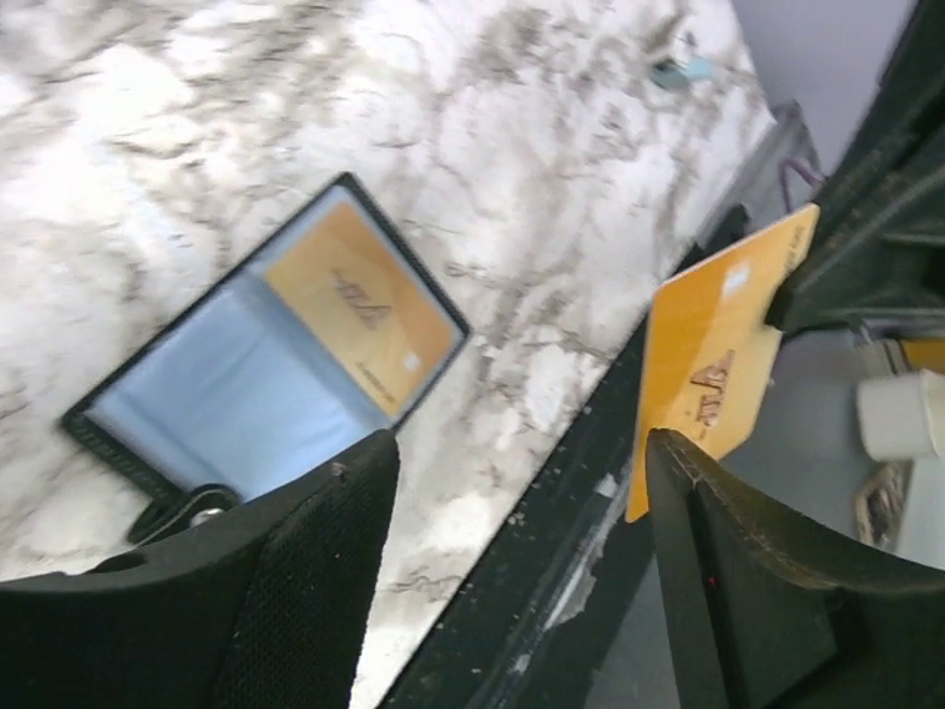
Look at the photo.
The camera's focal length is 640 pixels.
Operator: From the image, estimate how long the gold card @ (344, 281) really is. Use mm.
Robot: That's around 86 mm.
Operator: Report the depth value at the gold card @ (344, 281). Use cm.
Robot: I'd estimate 28.5 cm.
